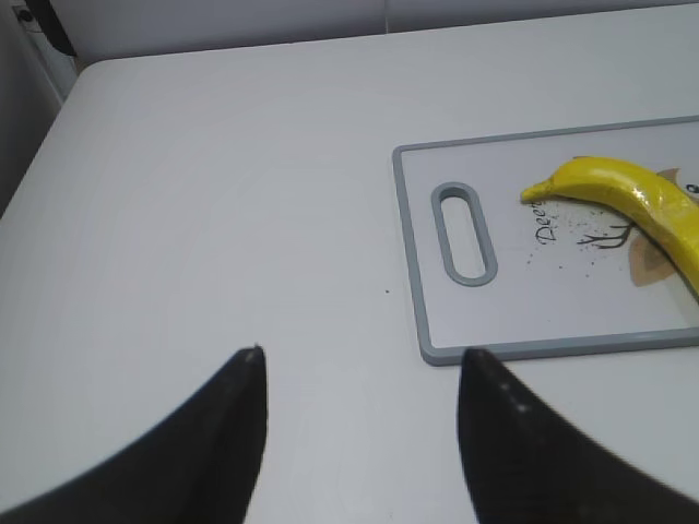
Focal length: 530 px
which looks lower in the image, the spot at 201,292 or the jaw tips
the jaw tips

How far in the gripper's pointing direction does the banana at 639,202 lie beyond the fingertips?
29.1 centimeters

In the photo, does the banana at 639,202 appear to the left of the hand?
no

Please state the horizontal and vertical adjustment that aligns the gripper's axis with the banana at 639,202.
21.2 centimeters to the right / 3.9 centimeters down

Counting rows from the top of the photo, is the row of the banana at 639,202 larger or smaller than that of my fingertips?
smaller

